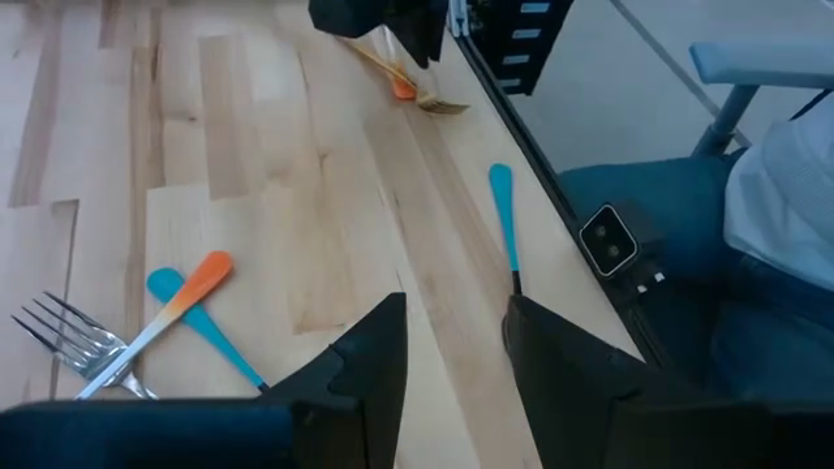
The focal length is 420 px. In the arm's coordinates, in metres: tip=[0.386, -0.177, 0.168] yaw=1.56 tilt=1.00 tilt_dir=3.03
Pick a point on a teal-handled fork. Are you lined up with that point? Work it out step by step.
Teal-handled fork: at (166, 280)
Where the gripper would land if lowered vertically: (393, 444)
Error right in the picture ~ -0.156 m
Error up in the picture ~ 0.094 m
Picture right, in the arm's axes = (cos(yaw), sin(yaw)) = (cos(1.56), sin(1.56)) = (0.011, 1.000)
Picture up, in the arm's axes = (-sin(yaw), cos(yaw)) = (-1.000, 0.011)
Move = error right * picture right + error up * picture up = -0.156 * (0.011, 1.000) + 0.094 * (-1.000, 0.011) = (-0.096, -0.155) m
New position = tip + move = (0.386, -0.177) + (-0.096, -0.155) = (0.290, -0.332) m
Distance to move = sqrt((-0.096)**2 + (-0.155)**2) = 0.182 m
Lined up (within 0.02 m)? 0.182 >= 0.02, so no
